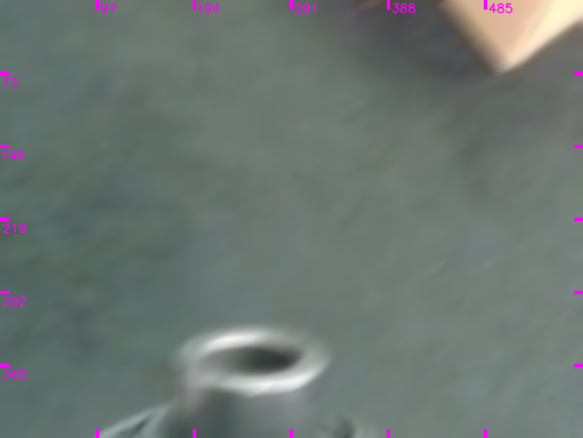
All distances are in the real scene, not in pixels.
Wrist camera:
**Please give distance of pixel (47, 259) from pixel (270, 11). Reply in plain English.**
About 9.0 centimetres apart.

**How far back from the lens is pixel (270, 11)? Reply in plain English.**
25.6 centimetres.

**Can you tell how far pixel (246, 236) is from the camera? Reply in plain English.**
Estimated at 23.0 centimetres.

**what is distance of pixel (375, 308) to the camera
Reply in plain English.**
Close to 22.4 centimetres.

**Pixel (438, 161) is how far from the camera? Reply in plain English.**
24.1 centimetres from the camera.

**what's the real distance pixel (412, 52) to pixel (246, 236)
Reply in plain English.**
Around 6.9 centimetres, point to point.

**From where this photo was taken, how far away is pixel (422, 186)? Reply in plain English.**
It's about 23.7 centimetres away.

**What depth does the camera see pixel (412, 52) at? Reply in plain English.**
Depth: 25.3 centimetres.

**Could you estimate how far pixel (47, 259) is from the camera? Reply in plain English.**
Estimated at 22.4 centimetres.

